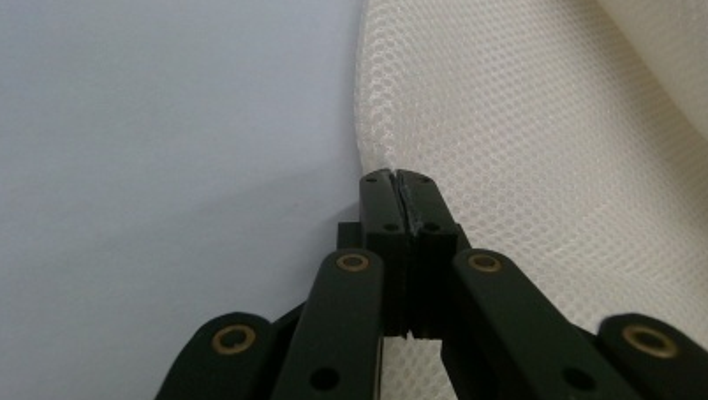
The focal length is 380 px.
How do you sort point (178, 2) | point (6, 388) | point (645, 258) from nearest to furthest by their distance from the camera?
1. point (6, 388)
2. point (178, 2)
3. point (645, 258)

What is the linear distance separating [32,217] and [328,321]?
0.10 m

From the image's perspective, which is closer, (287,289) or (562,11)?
(287,289)

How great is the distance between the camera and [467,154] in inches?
6.44

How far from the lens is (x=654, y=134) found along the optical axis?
20.1 cm

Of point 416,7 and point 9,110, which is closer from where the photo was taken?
point 9,110

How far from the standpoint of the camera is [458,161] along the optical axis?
0.16m

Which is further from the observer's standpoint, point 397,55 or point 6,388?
point 397,55

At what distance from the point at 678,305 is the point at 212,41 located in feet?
0.78

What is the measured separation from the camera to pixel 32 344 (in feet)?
0.34

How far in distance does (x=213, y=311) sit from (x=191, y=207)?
34 millimetres

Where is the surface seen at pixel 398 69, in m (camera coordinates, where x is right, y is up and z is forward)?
(0.018, 0.053, 0.156)

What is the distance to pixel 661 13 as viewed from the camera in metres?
0.17

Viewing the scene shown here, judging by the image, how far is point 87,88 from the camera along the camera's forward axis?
0.402ft

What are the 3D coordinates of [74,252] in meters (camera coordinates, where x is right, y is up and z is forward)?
(-0.082, -0.015, 0.112)

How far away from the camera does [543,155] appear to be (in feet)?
0.58

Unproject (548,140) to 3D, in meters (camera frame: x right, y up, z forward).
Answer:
(0.093, 0.028, 0.180)

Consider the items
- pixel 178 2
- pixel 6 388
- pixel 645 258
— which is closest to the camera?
pixel 6 388

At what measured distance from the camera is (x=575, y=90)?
0.19 metres

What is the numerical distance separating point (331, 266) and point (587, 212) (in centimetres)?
15.6

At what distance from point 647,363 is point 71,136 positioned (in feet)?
0.50

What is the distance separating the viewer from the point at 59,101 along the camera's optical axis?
0.12m
